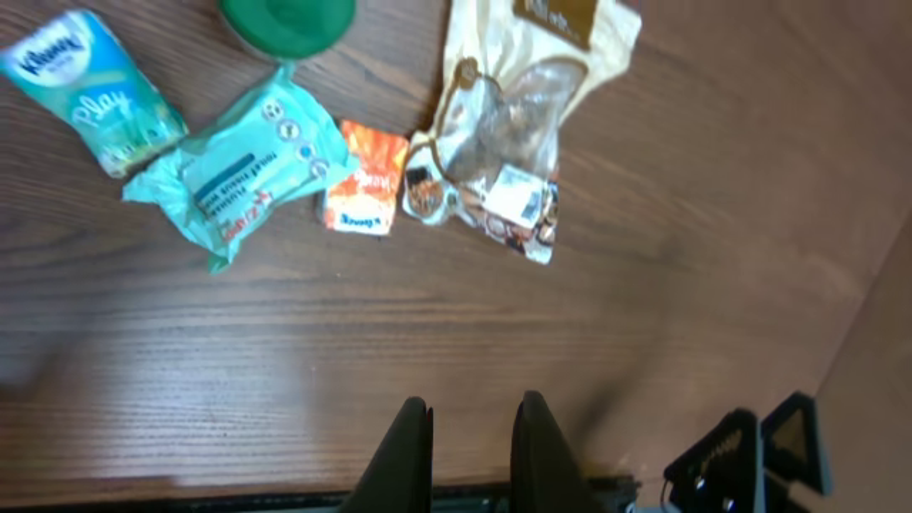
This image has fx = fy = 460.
If the arm is centered on the teal tissue pack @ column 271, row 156 and needs to be centered on the packet @ column 67, row 64, does it move right or left in the camera view?

Left.

Trimming the picture strip by strip from its top, does the teal tissue pack survive longer than the packet @ column 67, row 64?

Yes.

If someone accidentally deleted half the image and the teal tissue pack survived, which half went, right or left?

Right.

